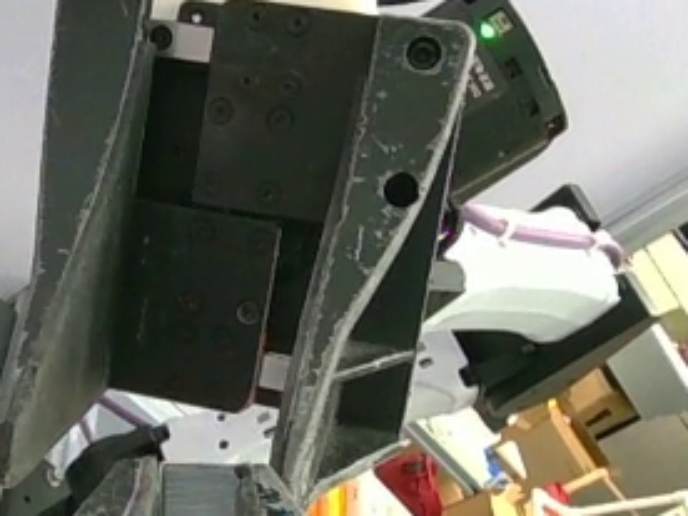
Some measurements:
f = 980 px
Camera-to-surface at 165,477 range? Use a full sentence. The surface at 165,477 appears at a camera distance of 14.5 centimetres.
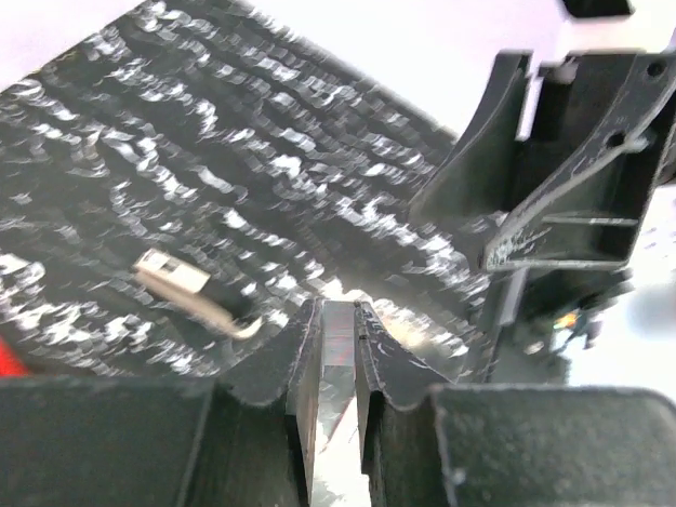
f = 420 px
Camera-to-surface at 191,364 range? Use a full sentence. The surface at 191,364 appears at a camera distance of 46.4 centimetres.
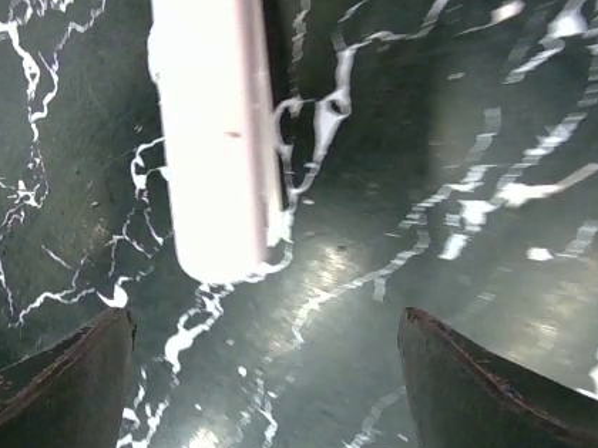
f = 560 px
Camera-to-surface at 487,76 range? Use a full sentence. The surface at 487,76 appears at a camera distance of 20.4 centimetres.
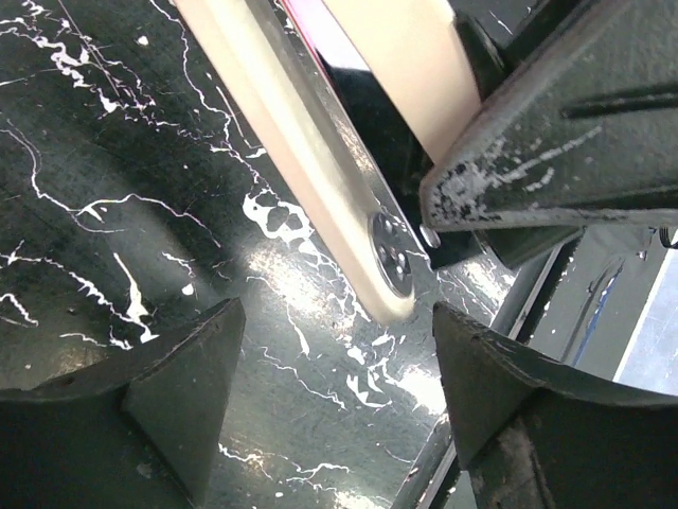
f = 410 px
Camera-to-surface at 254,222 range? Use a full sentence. The surface at 254,222 appears at a camera distance of 23.1 centimetres.
